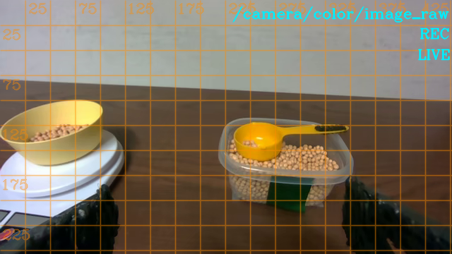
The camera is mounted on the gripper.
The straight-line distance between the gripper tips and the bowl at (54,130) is 35.2 cm.
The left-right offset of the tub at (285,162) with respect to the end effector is 7.6 cm to the right.
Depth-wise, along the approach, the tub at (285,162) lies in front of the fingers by 17.1 cm.
